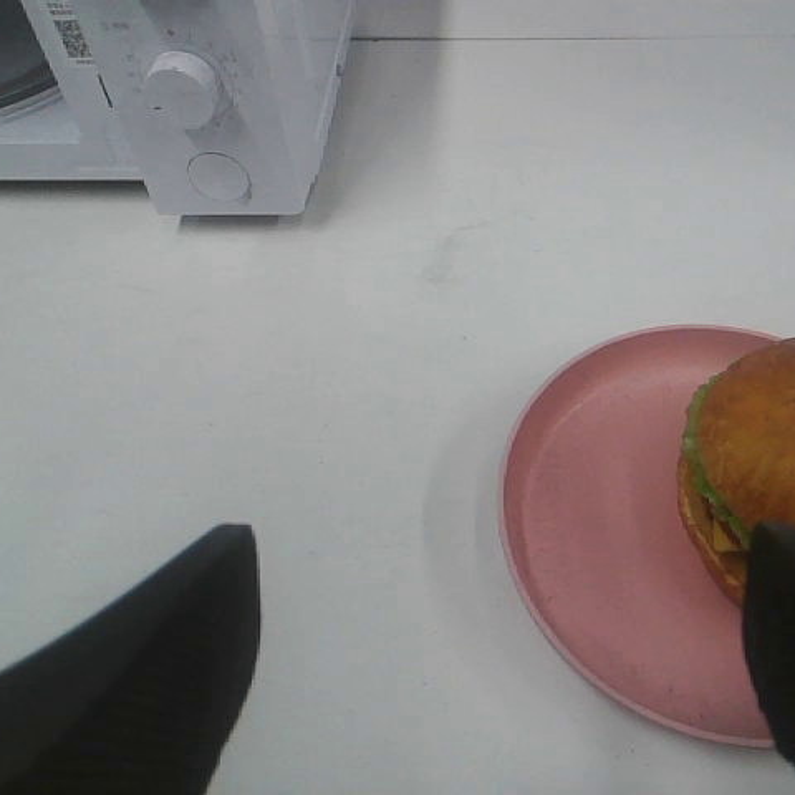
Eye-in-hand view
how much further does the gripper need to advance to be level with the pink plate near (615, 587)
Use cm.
20.2cm.

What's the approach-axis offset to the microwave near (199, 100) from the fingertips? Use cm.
36.0cm.

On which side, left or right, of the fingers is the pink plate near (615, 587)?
Right.

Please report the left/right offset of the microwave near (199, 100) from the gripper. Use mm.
Left: 152mm.

